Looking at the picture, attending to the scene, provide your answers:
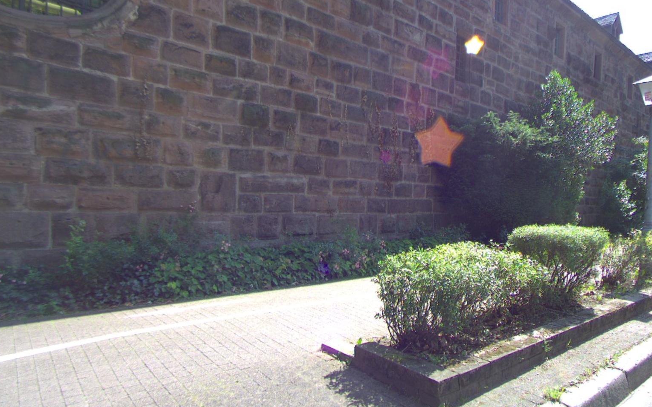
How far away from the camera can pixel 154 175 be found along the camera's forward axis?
6.80m

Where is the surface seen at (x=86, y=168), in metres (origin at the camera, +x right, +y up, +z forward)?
(-3.40, 0.48, 6.28)

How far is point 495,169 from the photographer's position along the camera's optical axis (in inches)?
436

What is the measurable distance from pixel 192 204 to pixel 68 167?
1.79 metres

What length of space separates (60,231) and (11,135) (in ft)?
4.36

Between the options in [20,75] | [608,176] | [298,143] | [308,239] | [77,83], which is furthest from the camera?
[608,176]

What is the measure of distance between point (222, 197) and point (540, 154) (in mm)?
8128

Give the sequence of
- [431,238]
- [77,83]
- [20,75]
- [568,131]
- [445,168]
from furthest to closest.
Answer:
[568,131] → [445,168] → [431,238] → [77,83] → [20,75]

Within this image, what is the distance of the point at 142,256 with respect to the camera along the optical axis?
595 centimetres

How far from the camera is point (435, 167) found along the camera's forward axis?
11.1 meters

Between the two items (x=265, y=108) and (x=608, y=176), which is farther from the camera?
(x=608, y=176)

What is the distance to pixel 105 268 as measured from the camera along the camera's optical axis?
546 cm

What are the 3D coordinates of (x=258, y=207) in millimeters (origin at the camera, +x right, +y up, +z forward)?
(-1228, -75, 7943)

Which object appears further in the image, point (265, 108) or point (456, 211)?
point (456, 211)

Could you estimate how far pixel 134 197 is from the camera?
6701 millimetres

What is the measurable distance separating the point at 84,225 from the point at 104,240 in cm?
88

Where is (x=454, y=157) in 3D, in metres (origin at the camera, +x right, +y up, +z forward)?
(3.31, 1.13, 10.70)

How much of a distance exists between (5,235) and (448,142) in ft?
31.1

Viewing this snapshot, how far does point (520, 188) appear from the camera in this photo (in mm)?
10826

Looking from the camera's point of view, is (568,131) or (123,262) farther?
(568,131)

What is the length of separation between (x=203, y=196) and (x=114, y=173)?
1377mm

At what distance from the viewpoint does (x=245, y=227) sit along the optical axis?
7.79 m

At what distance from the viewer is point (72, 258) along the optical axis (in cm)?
549
